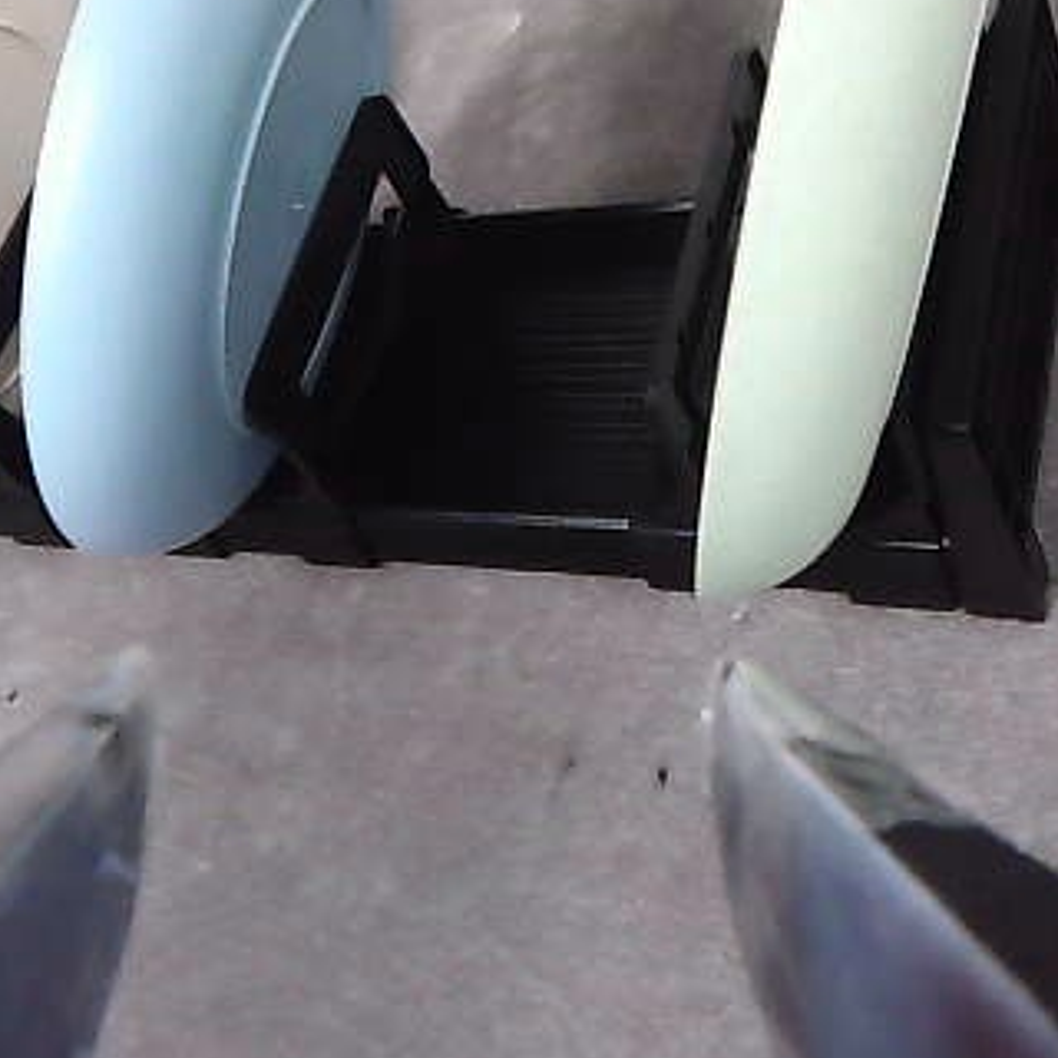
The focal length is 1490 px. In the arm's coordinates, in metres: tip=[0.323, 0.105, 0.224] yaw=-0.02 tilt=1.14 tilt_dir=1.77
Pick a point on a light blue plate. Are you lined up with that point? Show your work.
Light blue plate: pixel (229, 28)
Going straight down, the gripper lands: below the picture
Gap right in the picture ≈ -0.064 m
Gap up in the picture ≈ 0.194 m
Picture right, in the arm's axes = (cos(yaw), sin(yaw)) = (cos(-0.02), sin(-0.02)) = (1.000, -0.020)
Picture up, in the arm's axes = (-sin(yaw), cos(yaw)) = (0.020, 1.000)
Move = gap right * picture right + gap up * picture up = -0.064 * (1.000, -0.020) + 0.194 * (0.020, 1.000) = (-0.060, 0.195) m
New position = tip + move = (0.323, 0.105) + (-0.060, 0.195) = (0.263, 0.300) m
Length of the move = sqrt((-0.060)^2 + 0.195^2) = 0.204 m
Lined up (within 0.02 m)? 0.204 >= 0.02, so no
